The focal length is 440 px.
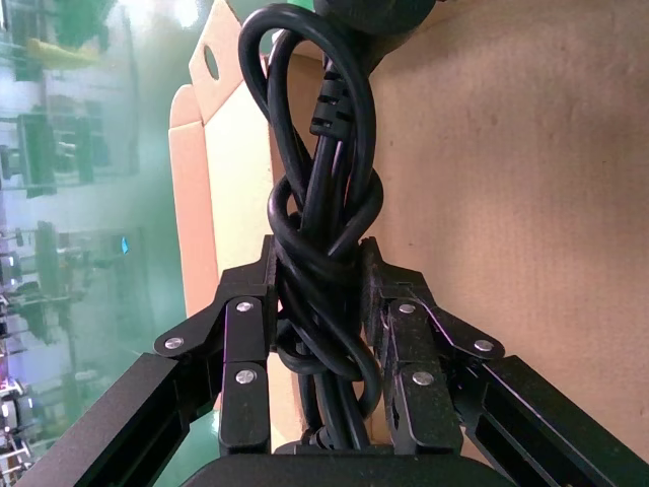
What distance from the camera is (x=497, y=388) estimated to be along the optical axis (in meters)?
0.102

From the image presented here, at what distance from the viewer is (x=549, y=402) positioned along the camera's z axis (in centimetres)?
9.6

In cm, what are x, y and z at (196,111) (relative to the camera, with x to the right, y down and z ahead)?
(-11.3, -11.6, 38.1)

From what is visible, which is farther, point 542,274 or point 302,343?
point 542,274

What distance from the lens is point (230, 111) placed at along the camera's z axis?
0.338 meters

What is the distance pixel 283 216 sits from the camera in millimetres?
148

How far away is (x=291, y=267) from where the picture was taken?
0.480ft

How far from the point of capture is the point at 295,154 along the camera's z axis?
0.147m

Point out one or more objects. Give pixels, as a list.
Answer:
- power cord [320,153]

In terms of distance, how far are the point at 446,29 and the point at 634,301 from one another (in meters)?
0.142

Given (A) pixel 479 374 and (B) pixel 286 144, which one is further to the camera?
(B) pixel 286 144

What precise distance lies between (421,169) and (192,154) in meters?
0.237

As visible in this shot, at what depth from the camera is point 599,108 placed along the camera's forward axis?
17.6 cm

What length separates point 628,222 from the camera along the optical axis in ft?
0.573

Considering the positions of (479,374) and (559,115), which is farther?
(559,115)

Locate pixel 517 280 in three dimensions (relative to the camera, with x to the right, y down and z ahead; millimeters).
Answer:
(87, 17, 205)

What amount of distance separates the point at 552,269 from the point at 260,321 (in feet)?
0.460

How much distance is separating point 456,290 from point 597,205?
0.073 meters
